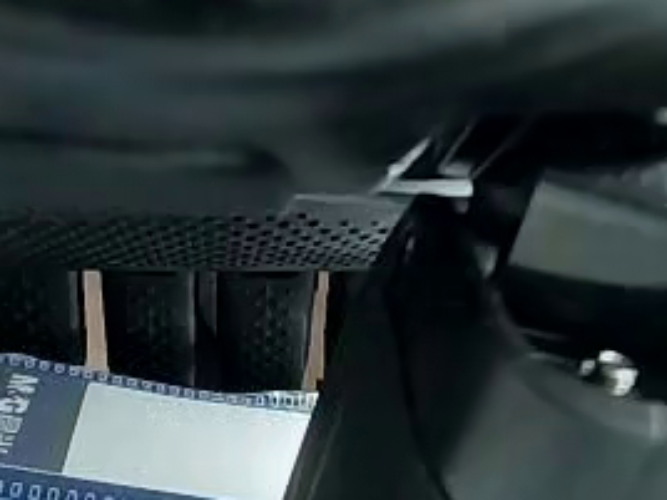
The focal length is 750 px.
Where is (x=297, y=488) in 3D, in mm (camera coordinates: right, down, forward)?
(-3, 23, 72)

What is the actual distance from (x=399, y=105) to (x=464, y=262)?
0.015 metres

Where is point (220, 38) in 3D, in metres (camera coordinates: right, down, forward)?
(-0.007, -0.012, 0.049)

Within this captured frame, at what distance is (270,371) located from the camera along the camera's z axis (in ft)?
0.433

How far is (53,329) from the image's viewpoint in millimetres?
126

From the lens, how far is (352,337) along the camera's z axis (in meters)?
0.070

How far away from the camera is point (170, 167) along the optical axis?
56mm

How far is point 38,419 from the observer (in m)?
0.099

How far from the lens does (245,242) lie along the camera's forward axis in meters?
0.099

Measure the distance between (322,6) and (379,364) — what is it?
0.094 ft

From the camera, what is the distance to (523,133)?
0.207ft

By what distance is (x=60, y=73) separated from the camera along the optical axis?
0.160 feet

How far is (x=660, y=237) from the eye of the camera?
0.063m

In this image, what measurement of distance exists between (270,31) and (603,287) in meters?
0.033

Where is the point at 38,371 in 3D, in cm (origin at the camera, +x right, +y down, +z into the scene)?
(-4.4, 1.8, 10.8)
